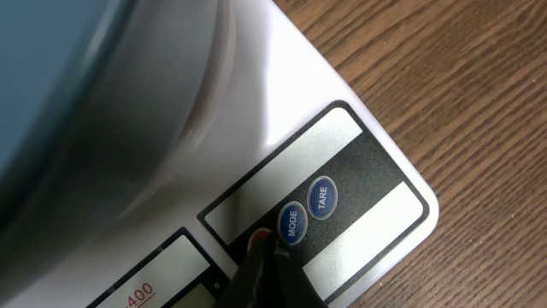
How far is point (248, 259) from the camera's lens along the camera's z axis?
0.250 ft

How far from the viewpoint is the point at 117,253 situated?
9.9 cm

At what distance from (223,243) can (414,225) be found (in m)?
0.071

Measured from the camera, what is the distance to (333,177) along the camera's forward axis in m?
0.102

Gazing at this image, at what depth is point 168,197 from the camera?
9.9 centimetres

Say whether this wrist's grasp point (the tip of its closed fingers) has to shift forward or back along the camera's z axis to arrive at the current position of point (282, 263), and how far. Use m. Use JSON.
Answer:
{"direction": "back", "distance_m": 0.021}

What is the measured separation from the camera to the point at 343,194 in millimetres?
102

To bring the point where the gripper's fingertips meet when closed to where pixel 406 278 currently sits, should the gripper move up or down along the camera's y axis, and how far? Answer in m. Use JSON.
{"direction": "down", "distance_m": 0.018}

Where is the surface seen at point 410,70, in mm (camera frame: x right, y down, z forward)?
(61, -38, 123)

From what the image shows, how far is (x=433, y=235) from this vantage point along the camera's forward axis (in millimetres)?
117

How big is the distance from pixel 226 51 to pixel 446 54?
0.322 ft

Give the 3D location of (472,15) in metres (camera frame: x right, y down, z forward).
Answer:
(0.090, -0.063, 0.125)

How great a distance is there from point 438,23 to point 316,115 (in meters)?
0.078

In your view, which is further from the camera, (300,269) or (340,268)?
(340,268)

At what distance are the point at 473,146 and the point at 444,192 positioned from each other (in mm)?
24

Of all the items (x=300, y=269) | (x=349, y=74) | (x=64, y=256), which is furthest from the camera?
(x=349, y=74)

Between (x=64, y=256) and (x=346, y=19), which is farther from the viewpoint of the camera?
(x=346, y=19)

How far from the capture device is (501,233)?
0.116 metres

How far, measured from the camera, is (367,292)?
116 millimetres

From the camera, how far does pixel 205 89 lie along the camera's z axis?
9.7cm

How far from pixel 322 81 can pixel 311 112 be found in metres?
0.012

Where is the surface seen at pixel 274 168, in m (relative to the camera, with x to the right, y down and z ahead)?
(0.000, 0.005, 0.101)

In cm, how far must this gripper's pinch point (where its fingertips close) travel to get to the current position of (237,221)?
1.7

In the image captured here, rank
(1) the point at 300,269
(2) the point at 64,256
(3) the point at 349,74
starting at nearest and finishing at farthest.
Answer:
(1) the point at 300,269, (2) the point at 64,256, (3) the point at 349,74

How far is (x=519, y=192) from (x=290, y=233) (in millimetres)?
101

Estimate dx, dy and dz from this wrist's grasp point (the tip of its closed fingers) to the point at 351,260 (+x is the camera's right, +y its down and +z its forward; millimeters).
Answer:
(29, 6, 7)

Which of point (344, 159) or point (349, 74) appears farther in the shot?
point (349, 74)
